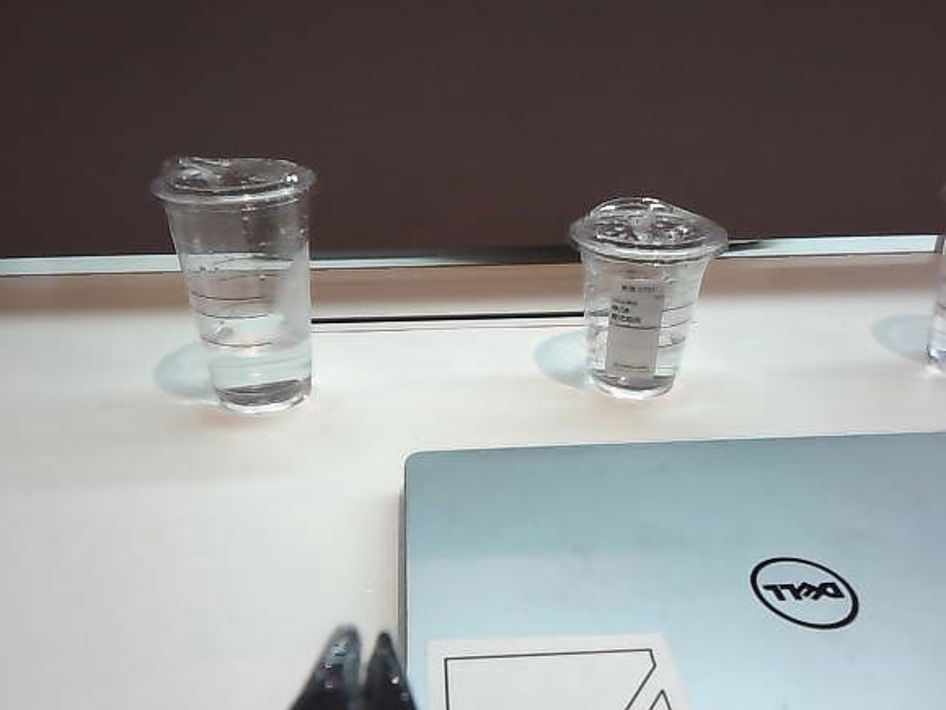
* **L/R offset to the cup @ 237,211:** left: 10.5 cm
* **the laptop distance from fingertips:** 28.1 cm
* **fingertip plane to the cup @ 237,211:** 33.4 cm
